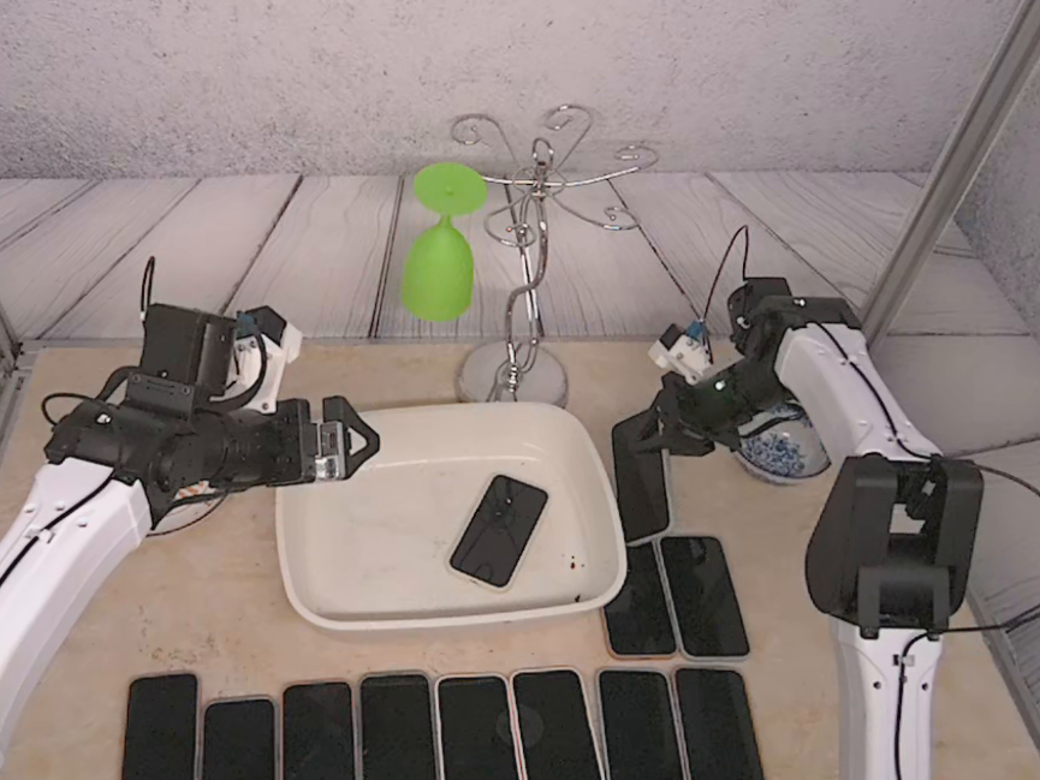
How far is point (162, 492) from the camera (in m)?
0.585
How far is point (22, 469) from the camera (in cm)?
112.4
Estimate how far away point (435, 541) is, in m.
1.030
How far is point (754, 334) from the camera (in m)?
0.829
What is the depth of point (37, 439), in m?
1.155
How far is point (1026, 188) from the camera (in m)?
0.967
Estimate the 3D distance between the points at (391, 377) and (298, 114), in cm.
36.3
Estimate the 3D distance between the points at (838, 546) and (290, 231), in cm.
73.4
